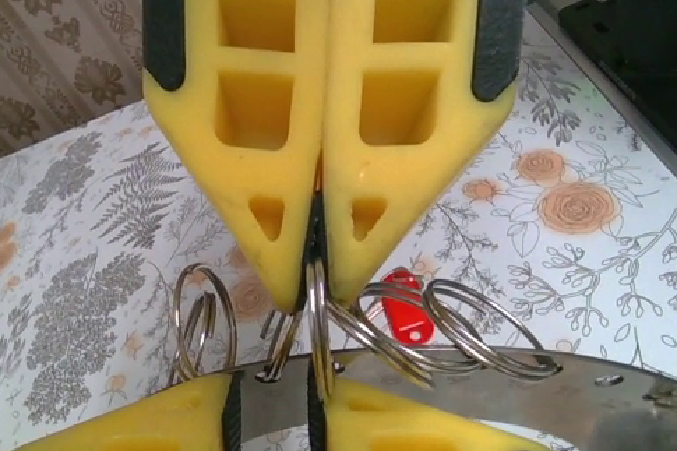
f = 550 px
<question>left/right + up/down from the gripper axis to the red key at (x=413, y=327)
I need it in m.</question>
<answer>Right by 0.079m, down by 0.119m</answer>
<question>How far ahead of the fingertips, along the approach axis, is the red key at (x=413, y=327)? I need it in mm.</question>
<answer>165mm</answer>
